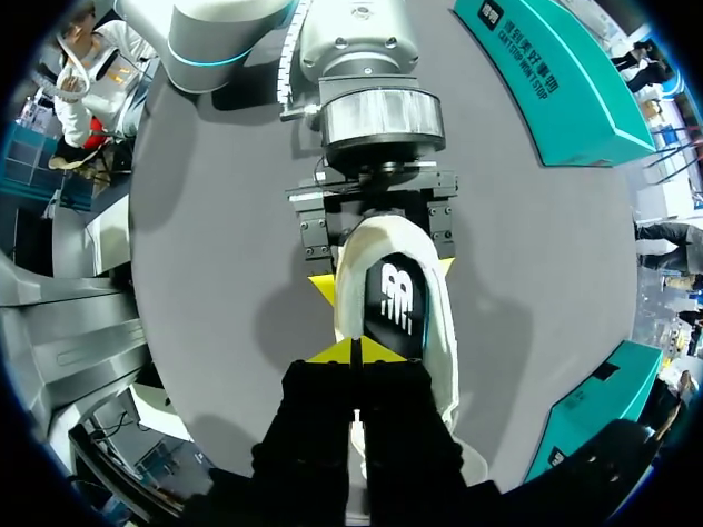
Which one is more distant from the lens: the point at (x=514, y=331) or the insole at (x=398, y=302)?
point at (x=514, y=331)
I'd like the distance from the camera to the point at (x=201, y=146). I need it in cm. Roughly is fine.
23
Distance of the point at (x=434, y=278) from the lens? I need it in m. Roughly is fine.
0.14
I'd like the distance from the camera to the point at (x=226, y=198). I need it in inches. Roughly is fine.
9
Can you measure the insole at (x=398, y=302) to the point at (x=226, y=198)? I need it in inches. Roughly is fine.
8
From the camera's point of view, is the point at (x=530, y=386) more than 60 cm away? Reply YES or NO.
NO
